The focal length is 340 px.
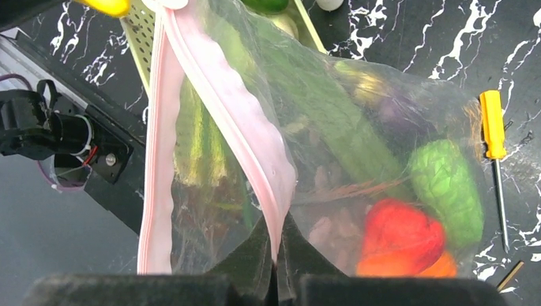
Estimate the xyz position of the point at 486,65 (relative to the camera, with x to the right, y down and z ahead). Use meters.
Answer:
(0.224, -0.092, 0.352)

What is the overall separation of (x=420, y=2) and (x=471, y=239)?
10.32 inches

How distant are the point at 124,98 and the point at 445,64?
0.457 m

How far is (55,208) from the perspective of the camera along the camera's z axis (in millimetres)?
600

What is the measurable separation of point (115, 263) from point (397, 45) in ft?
1.680

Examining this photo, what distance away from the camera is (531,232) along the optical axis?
12.83 inches

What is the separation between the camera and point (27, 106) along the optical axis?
1.487ft

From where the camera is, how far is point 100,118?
569mm

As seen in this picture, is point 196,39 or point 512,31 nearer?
point 196,39

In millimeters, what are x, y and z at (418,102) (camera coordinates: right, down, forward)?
(154, -53, 352)

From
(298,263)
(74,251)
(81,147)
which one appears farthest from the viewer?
(74,251)

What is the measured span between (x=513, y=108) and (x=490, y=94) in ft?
0.100

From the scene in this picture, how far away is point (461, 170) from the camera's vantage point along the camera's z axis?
34.0 centimetres

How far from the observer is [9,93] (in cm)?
44.7

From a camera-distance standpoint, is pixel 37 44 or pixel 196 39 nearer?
pixel 196 39

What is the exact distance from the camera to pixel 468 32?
1.182 ft

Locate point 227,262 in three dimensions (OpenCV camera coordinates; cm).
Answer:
(-1.1, 2.8, 8.7)

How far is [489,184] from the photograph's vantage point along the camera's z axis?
343mm

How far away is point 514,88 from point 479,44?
5.8 cm

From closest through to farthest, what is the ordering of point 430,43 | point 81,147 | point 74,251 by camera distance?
1. point 430,43
2. point 81,147
3. point 74,251

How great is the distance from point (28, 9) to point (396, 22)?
357mm

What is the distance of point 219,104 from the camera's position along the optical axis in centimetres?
10.5
